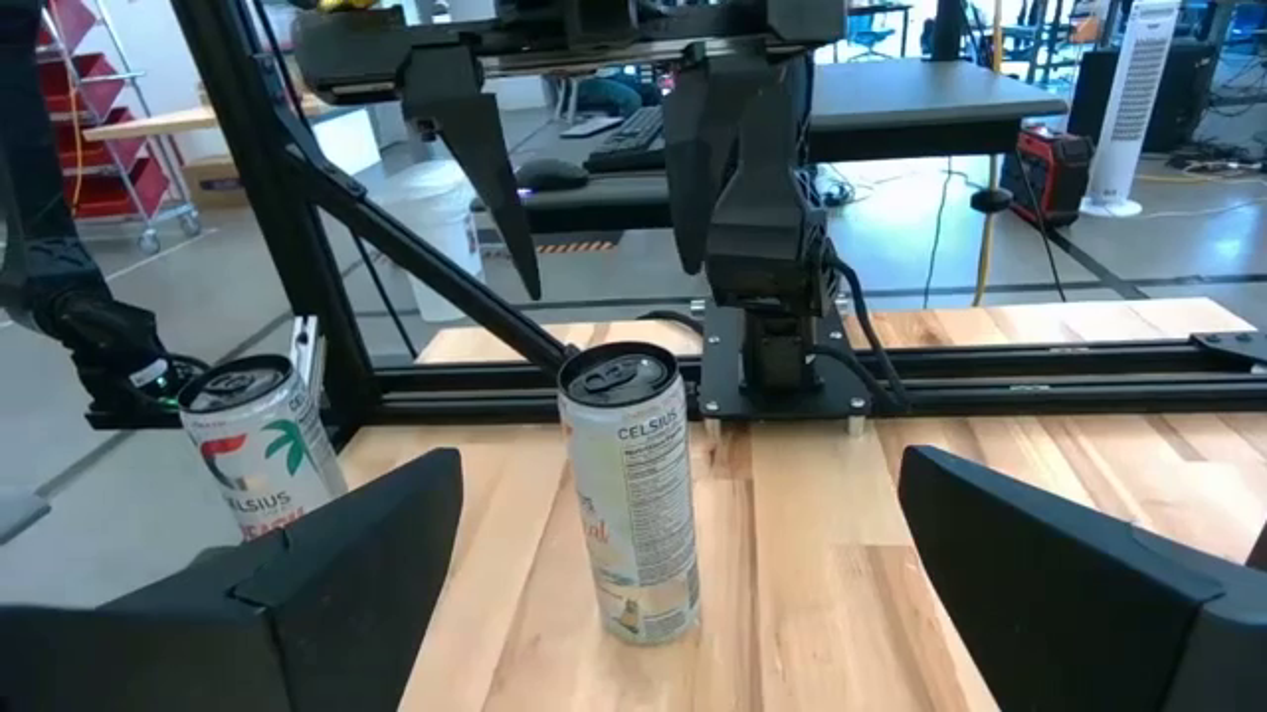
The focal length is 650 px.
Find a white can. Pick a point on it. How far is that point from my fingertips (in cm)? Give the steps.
Where the fingertips would meet: pixel (691, 468), depth ≈ 10.9 cm
White can: pixel (622, 394), depth ≈ 27.4 cm
Ahead = object depth - fingertip depth = 27.4 - 10.9 = 16.5 cm
Right of the fingertips ≈ -1.3 cm
Down from the fingertips ≈ -0.3 cm
Distance = √(ahead² + right² + down²) = √(16.5² + (-1.3)² + (-0.3)²) = 16.6 cm
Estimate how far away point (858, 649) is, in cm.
32.7
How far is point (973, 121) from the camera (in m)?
0.737
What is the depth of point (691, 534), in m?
0.320
